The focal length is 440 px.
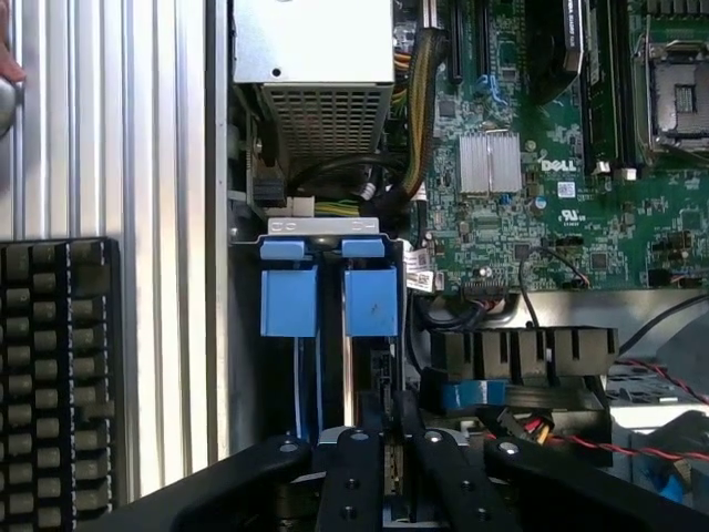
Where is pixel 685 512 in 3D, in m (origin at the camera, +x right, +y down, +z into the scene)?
(0.059, 0.043, 0.076)

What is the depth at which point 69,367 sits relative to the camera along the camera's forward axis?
0.290m

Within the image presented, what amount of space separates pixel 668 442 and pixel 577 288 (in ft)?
0.441

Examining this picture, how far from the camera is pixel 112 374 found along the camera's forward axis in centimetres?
30.7

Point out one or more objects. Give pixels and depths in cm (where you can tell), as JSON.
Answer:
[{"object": "disk", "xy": [388, 476]}, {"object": "power supply", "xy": [316, 67], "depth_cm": 16.9}]

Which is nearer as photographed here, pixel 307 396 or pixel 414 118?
pixel 307 396

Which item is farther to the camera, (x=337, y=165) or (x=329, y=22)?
(x=337, y=165)

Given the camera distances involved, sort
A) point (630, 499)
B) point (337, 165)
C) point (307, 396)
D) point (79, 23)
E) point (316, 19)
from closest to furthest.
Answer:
1. point (630, 499)
2. point (316, 19)
3. point (307, 396)
4. point (337, 165)
5. point (79, 23)

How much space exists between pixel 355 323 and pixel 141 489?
0.859 ft

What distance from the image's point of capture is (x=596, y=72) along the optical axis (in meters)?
0.309

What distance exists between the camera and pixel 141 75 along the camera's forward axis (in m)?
0.339

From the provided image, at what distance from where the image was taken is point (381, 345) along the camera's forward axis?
0.593ft

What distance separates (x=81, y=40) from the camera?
0.338 meters

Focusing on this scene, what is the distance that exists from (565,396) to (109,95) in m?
0.382

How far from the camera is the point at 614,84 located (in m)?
0.307

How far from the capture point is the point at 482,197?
31.9cm

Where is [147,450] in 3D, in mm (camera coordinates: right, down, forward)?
(-155, 136, 326)

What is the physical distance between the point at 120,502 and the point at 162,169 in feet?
0.807
